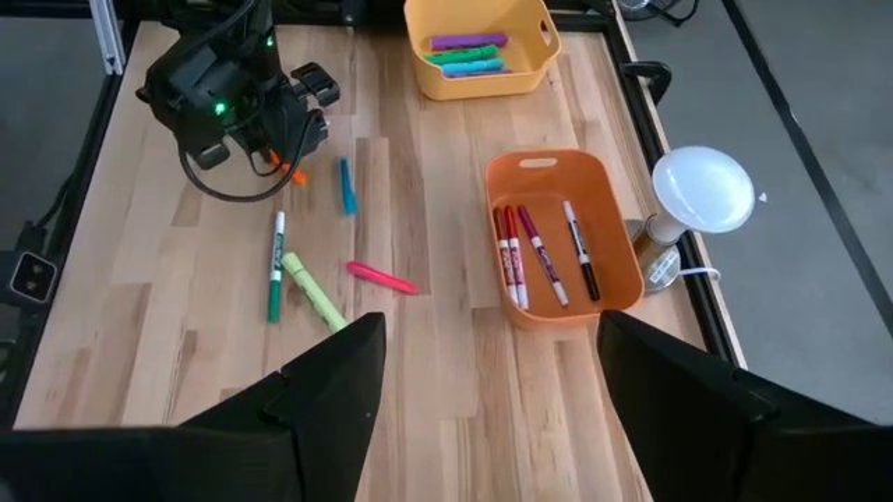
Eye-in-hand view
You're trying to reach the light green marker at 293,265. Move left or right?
Left.
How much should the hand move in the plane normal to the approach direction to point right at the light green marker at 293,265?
Left: 19.3cm, down: 13.8cm.
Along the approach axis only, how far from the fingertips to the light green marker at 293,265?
Around 37.5cm.
